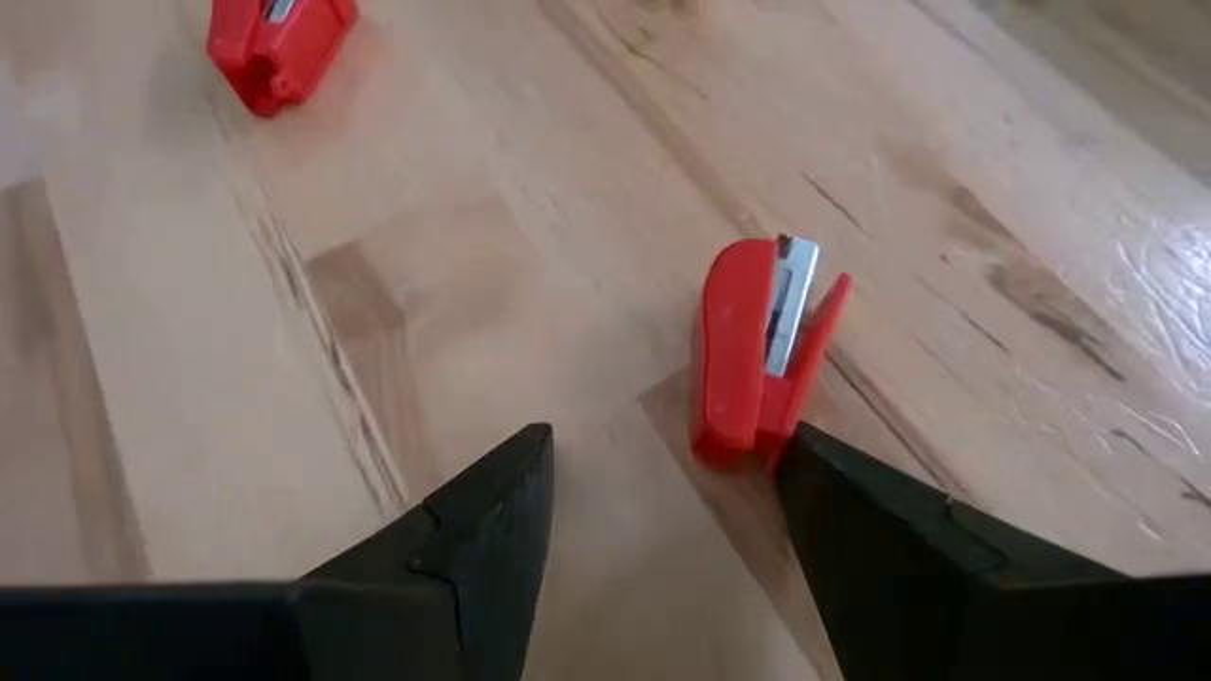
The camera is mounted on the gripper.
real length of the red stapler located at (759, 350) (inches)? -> 1.7
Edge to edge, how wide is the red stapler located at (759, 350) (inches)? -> 0.9
